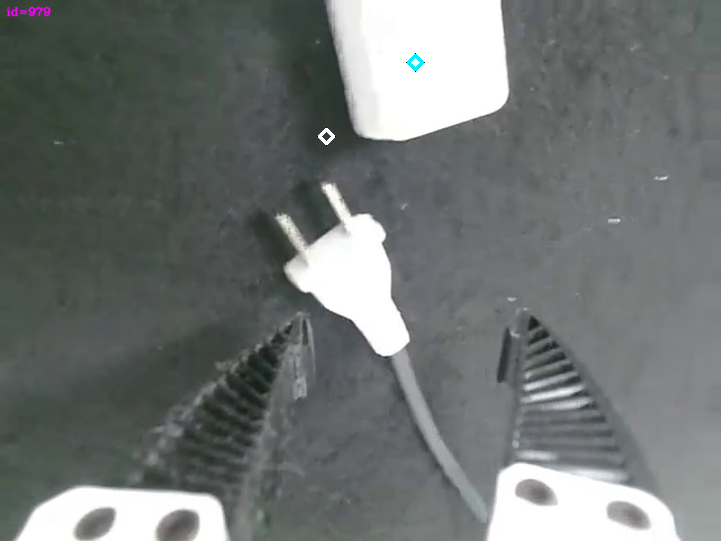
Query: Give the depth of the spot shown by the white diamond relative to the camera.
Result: The camera is 0.127m from the spot shown by the white diamond.
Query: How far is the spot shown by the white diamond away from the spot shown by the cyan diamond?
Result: They're about 0.030m apart.
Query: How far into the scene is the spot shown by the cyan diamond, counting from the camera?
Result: Roughly 0.107m.
